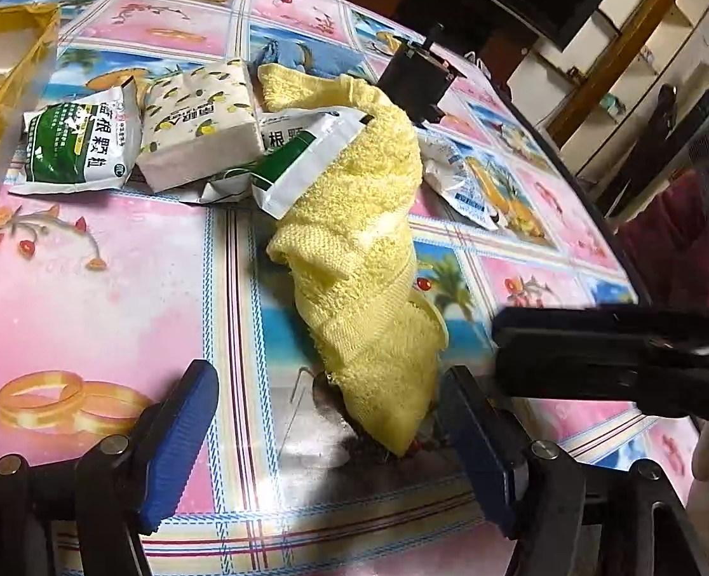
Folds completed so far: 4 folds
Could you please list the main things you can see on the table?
A twisted yellow towel, green-and-white packets, a pack with a lemon print, a black object and a blue cloth.
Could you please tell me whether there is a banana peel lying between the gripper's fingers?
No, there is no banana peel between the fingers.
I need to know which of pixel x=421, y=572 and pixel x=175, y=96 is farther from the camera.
pixel x=175, y=96
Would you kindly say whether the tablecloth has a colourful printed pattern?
Yes, it does.
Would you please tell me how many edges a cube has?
Twelve edges.
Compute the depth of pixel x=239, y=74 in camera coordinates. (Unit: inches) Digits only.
6.1
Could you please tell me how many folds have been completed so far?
So far, 4 folds have been completed.
